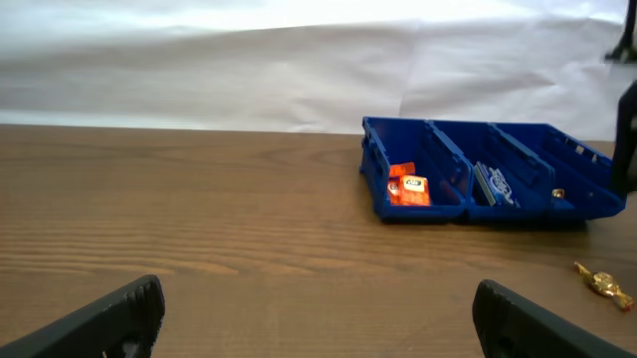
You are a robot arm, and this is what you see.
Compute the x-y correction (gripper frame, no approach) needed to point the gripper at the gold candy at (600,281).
275 millimeters right, then 158 millimeters down
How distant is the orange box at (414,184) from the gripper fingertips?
345 millimeters
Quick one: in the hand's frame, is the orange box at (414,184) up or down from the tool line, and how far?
116 millimeters down
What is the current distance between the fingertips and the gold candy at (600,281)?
368 millimeters
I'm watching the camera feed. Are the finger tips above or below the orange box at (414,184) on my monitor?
below
